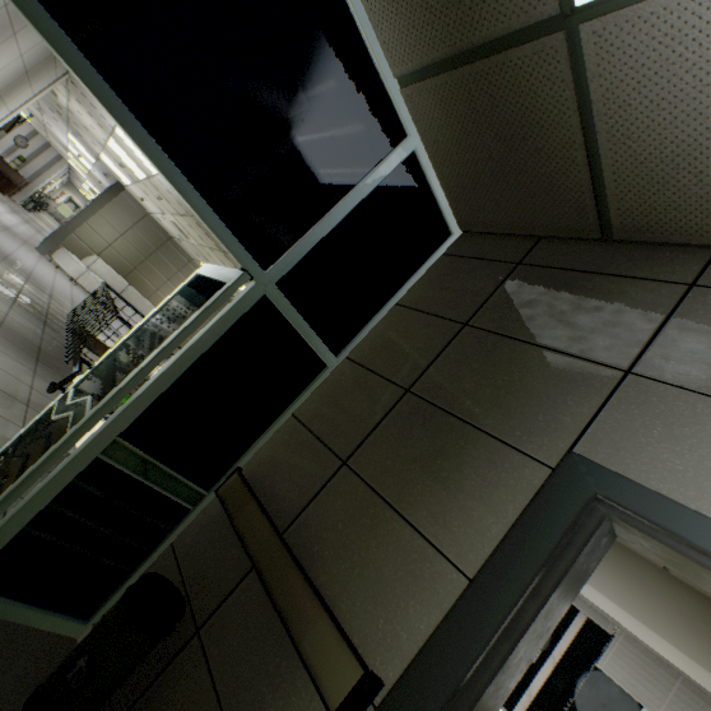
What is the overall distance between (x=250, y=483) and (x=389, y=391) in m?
0.93

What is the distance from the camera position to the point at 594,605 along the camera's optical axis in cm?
505

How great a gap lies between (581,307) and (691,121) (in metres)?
0.75

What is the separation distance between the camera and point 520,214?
2323 mm

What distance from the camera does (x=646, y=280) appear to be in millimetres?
1806

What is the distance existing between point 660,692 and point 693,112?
18.7 ft

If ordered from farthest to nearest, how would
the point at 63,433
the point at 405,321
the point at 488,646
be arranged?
the point at 405,321, the point at 63,433, the point at 488,646

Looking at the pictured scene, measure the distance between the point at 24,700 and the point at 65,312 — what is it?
844 centimetres

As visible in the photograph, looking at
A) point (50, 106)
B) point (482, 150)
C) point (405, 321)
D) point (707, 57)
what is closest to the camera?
point (707, 57)

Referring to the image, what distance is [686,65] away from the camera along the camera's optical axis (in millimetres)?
1353

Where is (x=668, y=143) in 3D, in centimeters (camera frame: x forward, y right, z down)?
(155, 117, -79)

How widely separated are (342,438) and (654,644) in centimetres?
512

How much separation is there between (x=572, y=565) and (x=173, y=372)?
1836 mm

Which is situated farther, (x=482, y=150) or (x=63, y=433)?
(x=482, y=150)

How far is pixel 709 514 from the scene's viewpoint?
3.86 feet

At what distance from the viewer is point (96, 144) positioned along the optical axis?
35.5ft

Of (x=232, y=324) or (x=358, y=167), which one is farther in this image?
(x=358, y=167)

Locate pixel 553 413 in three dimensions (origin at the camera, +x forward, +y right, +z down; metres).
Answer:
(1.62, 0.78, 0.23)

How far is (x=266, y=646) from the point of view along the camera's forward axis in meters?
1.59

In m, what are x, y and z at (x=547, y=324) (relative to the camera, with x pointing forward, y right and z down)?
(1.93, 0.90, -0.15)

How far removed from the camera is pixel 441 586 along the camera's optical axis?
141 cm

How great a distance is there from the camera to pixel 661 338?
160 cm

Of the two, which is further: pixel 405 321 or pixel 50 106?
pixel 50 106
